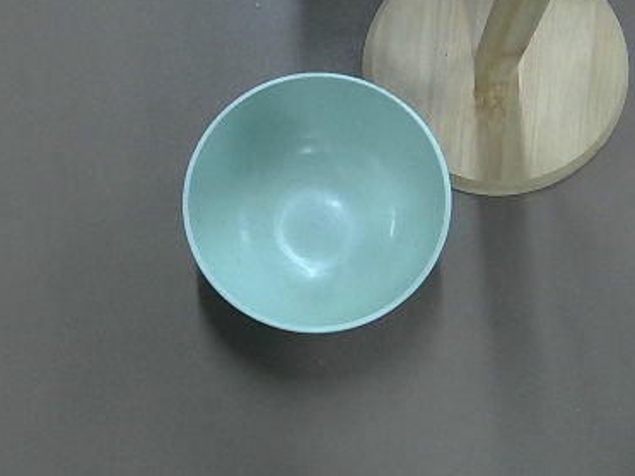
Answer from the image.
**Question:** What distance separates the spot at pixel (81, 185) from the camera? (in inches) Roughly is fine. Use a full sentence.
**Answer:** The distance between the lens and the spot at pixel (81, 185) is 18 inches.

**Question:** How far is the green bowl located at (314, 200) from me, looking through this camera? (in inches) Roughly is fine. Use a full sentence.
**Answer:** Along the camera's viewing axis, the green bowl located at (314, 200) is 17 inches out.

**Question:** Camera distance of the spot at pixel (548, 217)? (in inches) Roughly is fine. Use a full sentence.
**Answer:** The camera sees the spot at pixel (548, 217) at a depth of 17 inches.

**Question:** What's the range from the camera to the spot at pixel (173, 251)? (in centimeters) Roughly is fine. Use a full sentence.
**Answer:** In camera coordinates, the spot at pixel (173, 251) has a depth of 45 centimeters.

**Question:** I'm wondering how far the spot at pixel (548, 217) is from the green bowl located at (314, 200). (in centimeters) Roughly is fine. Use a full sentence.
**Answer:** The 3D distance between the green bowl located at (314, 200) and the spot at pixel (548, 217) comes to 13 centimeters.

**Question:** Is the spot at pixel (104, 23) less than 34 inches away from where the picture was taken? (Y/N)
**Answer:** Y

